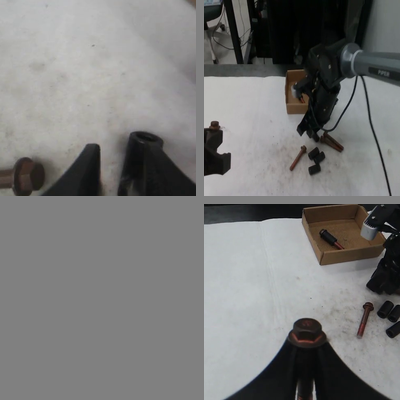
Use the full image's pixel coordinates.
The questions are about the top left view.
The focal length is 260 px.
does the upright black sleeve at 140,164 sit further than 30 centimeters away from the lens No.
What's the camera's distance to the spot at pixel 15,3? (Unit: centimetres) Round it. 14
Estimate the camera's range to the spot at pixel 142,64. (Unit: centimetres) Round it. 13
What's the length of the vector from the spot at pixel 168,88 to the upright black sleeve at 140,164? (Unit: centimetres) Round it. 4
Give an estimate of the distance between the spot at pixel 101,60 and the spot at pixel 187,25. (Unit: centimetres) Round it. 5
Tell me the distance from the viewpoint to the spot at pixel 56,2. (Unit: centimetres) Round it. 14
Along the viewing direction, how far away is the spot at pixel 0,46? (Unit: centimetres) Round it. 14
If you measured straight from the spot at pixel 56,2 to the spot at pixel 15,3 with a ruler, what would you get? (Unit: centimetres) Round it. 2
